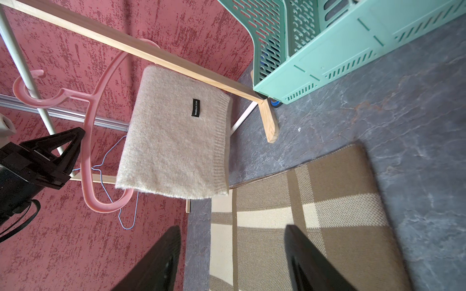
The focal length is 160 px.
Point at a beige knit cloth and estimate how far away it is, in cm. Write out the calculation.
Position in the image: (173, 163)
Edge pixels: (129, 125), (229, 141)
Apparent size = sqrt((229 - 129)^2 + (141 - 125)^2) = 101 px
True size: about 24.9 cm
Distance = focal length * true size / apparent size = 160 * 24.9 / 101 = 39.4 cm
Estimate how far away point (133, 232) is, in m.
0.696
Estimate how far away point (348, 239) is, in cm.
19.6
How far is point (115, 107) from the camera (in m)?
0.717
